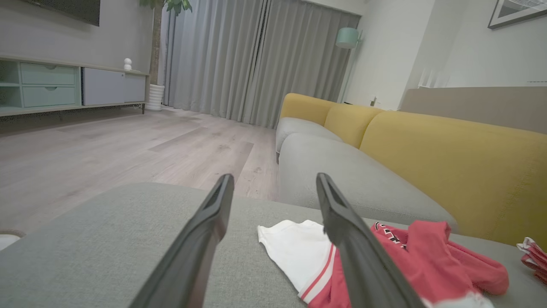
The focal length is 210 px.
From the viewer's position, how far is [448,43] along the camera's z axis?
1606 mm

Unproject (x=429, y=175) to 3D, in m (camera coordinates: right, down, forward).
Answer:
(0.689, 0.051, 0.908)

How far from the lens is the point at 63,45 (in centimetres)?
170.7

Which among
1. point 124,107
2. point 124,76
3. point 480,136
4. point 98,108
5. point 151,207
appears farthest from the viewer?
point 124,107

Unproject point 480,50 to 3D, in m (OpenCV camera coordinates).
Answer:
(1.445, -0.790, 1.369)

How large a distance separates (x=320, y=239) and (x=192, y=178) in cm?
109.7

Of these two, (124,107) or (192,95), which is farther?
(192,95)

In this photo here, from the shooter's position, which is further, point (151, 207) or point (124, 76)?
point (124, 76)

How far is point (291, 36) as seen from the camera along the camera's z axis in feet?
10.728

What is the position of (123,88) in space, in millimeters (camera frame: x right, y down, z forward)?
(-1541, -776, 2106)

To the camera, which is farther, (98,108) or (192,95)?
(192,95)

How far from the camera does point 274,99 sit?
3.551m

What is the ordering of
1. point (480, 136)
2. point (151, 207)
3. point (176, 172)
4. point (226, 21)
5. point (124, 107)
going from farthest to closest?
point (226, 21) → point (124, 107) → point (176, 172) → point (480, 136) → point (151, 207)

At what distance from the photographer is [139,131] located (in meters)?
1.908

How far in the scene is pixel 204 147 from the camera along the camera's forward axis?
6.126 feet

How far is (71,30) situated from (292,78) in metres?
2.726

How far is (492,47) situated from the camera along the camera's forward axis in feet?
4.229

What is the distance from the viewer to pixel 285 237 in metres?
0.324

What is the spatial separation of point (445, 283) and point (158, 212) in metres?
0.411

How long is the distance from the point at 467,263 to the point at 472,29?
201.0 cm

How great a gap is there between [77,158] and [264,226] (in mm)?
1409

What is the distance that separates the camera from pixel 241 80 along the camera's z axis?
3.465 metres

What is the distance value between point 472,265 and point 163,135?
216.0 centimetres
